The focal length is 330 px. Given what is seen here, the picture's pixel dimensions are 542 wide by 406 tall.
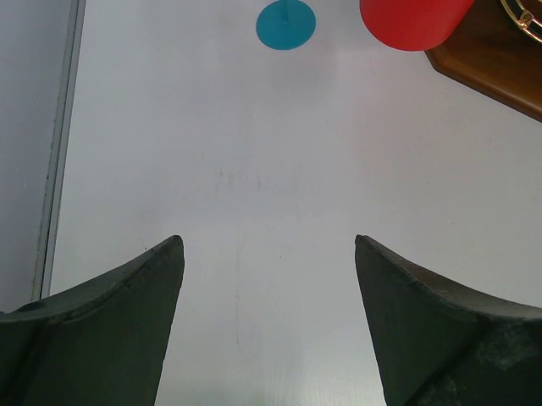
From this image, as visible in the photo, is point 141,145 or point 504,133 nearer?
point 504,133

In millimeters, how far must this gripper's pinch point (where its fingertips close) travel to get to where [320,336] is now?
219

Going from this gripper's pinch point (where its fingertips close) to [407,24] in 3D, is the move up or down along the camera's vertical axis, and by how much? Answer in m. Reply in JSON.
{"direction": "up", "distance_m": 0.152}

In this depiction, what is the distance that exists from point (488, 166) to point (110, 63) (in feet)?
1.570

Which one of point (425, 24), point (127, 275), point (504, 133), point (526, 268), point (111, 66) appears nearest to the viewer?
point (127, 275)

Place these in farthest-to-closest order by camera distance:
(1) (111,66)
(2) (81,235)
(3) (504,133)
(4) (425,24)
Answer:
(1) (111,66)
(2) (81,235)
(3) (504,133)
(4) (425,24)

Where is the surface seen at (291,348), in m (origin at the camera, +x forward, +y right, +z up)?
(0.331, 0.018, -0.147)

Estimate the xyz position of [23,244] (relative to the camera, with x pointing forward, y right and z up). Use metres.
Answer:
(0.405, -0.311, -0.051)

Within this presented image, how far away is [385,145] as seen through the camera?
1.190 ft

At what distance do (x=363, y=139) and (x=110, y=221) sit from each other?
1.014ft

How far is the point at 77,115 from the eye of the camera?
0.428 m

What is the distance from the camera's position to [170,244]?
133 millimetres

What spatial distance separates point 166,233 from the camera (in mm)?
376

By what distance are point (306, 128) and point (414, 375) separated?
32.0 centimetres

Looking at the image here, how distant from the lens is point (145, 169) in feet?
1.301

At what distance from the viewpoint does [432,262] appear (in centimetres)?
33.0

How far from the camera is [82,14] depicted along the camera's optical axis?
1.543 feet

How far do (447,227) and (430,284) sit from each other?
281 millimetres

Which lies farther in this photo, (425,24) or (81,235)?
(81,235)

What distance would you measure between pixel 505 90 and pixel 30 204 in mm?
575

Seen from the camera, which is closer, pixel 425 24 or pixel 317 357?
pixel 425 24

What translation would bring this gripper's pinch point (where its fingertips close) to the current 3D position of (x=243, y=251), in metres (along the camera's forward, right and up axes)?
(0.210, -0.030, -0.034)

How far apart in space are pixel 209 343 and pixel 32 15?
0.490m

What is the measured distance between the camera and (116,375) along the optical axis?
8.5 cm

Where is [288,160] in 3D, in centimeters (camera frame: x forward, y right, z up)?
(37.4, 1.7, 4.9)

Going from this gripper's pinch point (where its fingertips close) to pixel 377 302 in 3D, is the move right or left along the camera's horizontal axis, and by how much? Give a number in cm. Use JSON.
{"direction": "right", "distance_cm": 4.0}

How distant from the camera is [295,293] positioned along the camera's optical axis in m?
0.342
